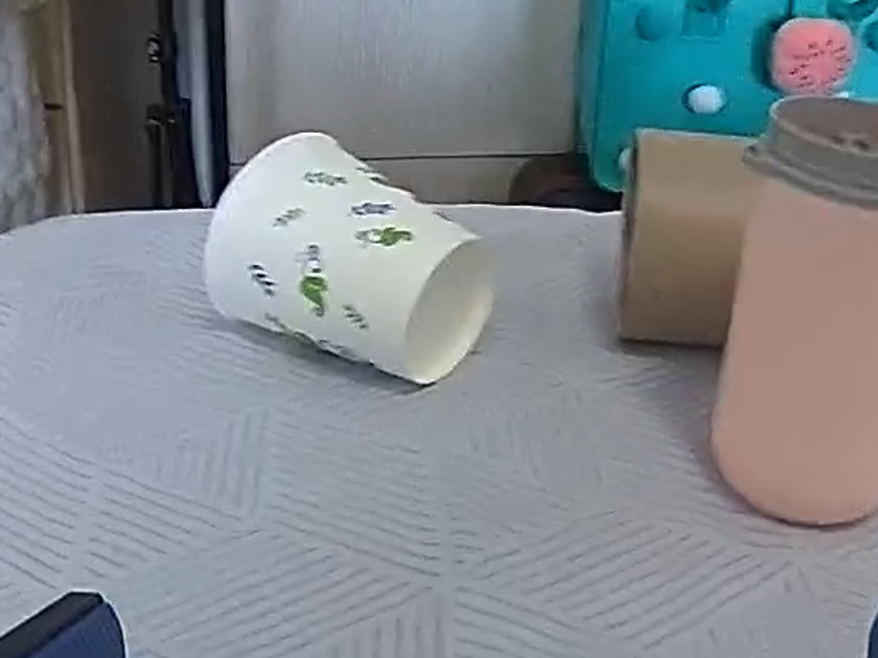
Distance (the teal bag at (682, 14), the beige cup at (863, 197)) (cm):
66.5
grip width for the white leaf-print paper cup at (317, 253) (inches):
2.3
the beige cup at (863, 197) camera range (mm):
274
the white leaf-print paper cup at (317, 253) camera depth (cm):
36.9
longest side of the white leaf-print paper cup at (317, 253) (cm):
9.7
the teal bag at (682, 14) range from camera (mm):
896
